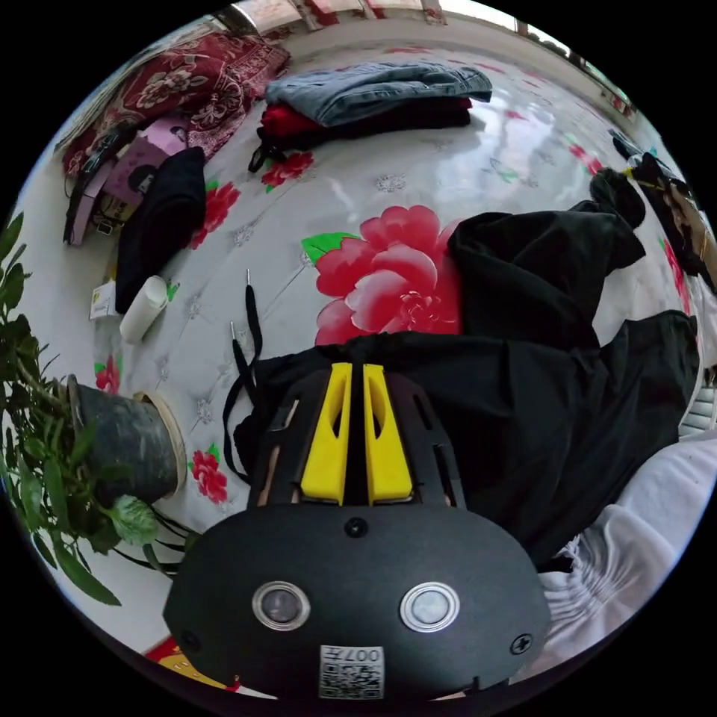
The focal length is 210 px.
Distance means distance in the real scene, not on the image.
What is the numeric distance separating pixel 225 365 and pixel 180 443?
0.162m

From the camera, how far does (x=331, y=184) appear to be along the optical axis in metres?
0.200

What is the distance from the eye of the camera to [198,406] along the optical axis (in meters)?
0.231

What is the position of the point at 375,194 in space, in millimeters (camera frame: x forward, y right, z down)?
(189, 17, -190)

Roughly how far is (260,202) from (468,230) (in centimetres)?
26.7

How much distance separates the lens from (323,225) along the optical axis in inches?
7.83

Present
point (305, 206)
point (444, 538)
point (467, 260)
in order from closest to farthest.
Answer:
point (444, 538)
point (467, 260)
point (305, 206)

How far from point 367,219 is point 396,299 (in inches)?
3.75

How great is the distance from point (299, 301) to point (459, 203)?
20.3 centimetres

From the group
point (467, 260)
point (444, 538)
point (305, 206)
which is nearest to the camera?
point (444, 538)

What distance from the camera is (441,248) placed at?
176 mm

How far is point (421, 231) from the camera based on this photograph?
0.179m

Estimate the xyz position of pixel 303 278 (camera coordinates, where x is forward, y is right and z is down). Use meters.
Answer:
(0.201, -0.058, -0.088)

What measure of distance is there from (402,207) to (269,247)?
0.510 feet

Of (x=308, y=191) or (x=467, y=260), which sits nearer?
(x=467, y=260)

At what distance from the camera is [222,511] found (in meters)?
0.219

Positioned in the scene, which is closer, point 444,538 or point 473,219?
point 444,538

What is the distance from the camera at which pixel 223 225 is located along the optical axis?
0.754 ft

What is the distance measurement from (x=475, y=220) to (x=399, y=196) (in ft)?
0.281

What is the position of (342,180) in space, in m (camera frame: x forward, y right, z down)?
(0.198, -0.022, -0.225)

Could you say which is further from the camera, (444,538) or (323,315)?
(323,315)

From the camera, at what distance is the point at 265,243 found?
0.697ft

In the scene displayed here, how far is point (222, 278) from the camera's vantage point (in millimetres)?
224
